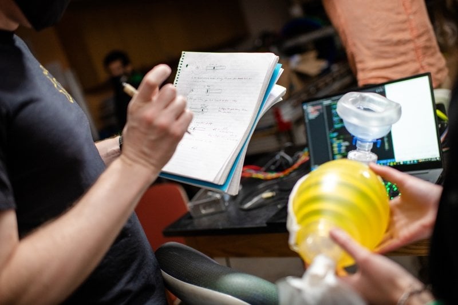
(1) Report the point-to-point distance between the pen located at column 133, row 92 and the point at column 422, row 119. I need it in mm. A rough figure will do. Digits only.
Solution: 656
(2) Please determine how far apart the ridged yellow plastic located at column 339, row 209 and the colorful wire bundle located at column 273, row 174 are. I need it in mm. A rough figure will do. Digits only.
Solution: 734
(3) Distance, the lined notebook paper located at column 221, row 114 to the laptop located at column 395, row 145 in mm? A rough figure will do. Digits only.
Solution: 444
